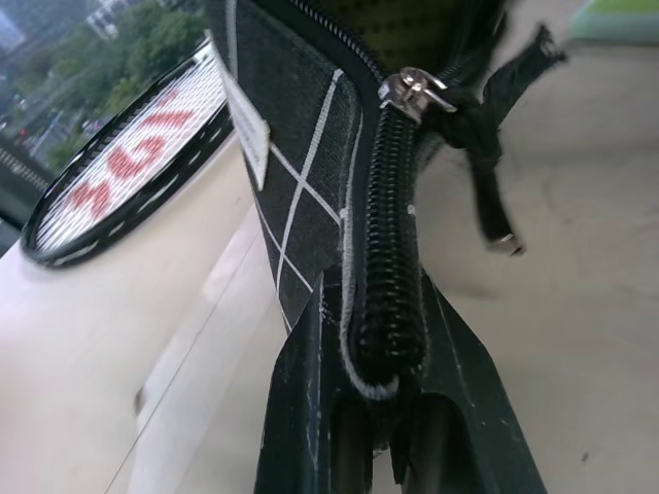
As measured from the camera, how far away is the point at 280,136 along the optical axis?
11.4 centimetres

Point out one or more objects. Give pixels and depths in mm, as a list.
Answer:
- grid pouch (300,154): 108 mm

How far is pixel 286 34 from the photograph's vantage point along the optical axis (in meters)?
0.094

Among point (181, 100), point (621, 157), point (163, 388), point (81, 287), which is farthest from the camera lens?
point (181, 100)

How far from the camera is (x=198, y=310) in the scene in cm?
22.3

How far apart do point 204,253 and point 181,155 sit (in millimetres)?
114

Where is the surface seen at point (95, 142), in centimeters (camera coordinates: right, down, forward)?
(-25.5, -11.7, 44.6)

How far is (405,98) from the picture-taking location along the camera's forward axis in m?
0.075

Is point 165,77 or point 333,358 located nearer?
point 333,358

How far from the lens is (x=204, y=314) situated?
21.7 centimetres

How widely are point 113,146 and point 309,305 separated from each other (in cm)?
43.2

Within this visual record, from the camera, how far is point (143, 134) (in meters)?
0.404

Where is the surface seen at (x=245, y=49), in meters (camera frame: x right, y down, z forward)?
(-0.023, -0.055, 0.113)

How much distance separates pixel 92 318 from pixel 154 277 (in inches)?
2.16

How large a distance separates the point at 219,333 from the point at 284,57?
143 mm

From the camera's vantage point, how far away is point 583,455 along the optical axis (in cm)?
10.2

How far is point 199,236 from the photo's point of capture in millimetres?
275

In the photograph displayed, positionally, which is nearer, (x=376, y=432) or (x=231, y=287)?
(x=376, y=432)
